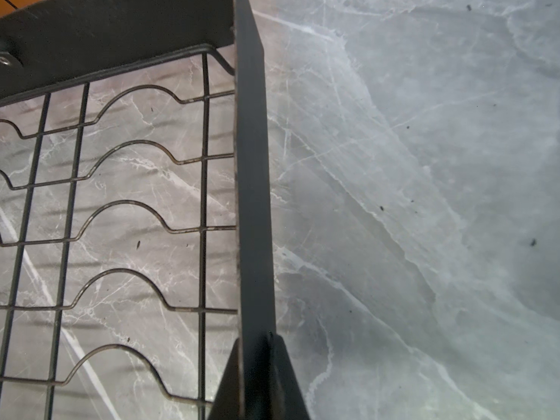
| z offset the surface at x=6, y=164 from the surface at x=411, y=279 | 68 mm |
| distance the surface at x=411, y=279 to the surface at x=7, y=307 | 263 mm |
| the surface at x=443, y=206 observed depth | 131 mm |
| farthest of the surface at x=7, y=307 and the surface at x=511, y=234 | the surface at x=7, y=307 |
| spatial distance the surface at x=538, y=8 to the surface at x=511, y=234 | 111 mm |
